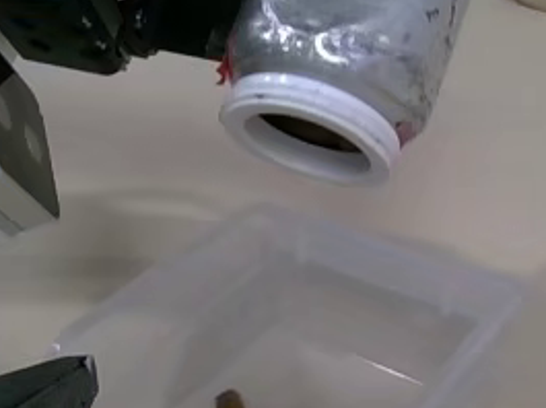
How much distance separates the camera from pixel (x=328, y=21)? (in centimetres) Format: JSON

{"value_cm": 18.4}

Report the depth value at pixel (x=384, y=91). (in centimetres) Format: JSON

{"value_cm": 18.3}

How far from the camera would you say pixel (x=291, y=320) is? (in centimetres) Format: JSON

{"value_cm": 28.6}

